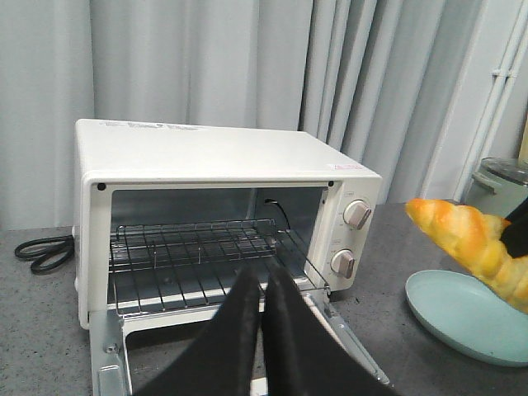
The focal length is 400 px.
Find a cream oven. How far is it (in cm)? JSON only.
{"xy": [184, 205], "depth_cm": 64.3}
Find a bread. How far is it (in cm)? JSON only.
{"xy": [468, 234], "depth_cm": 32.8}
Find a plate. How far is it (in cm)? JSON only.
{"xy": [451, 303], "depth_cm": 61.7}
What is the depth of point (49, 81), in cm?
58.6
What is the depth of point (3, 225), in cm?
64.1
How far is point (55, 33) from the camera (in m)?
0.562
